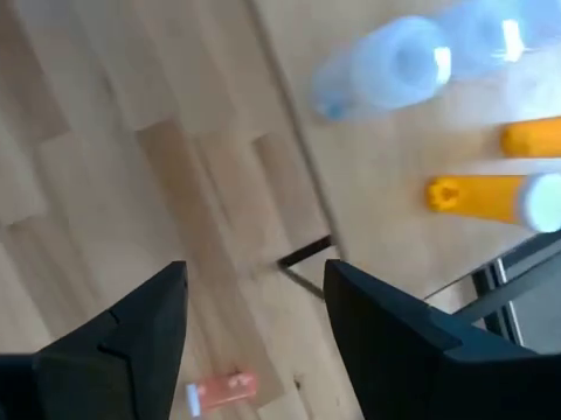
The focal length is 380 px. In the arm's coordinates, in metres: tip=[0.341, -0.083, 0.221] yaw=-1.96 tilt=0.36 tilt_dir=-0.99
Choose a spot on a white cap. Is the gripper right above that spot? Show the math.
White cap: at (547, 203)
Where the gripper would land: (183, 215)
Error right in the picture ~ 0.144 m
Error up in the picture ~ 0.019 m
Picture right, in the arm's axes = (cos(yaw), sin(yaw)) = (cos(-1.96), sin(-1.96)) = (-0.379, -0.925)
Picture up, in the arm's axes = (-sin(yaw), cos(yaw)) = (0.925, -0.379)
Move = error right * picture right + error up * picture up = 0.144 * (-0.379, -0.925) + 0.019 * (0.925, -0.379) = (-0.037, -0.140) m
Target = tip + move = (0.341, -0.083) + (-0.037, -0.140) = (0.304, -0.223) m
Length of the move = sqrt((-0.037)**2 + (-0.140)**2) = 0.145 m
Lined up (within 0.02 m)? 0.145 >= 0.02, so no
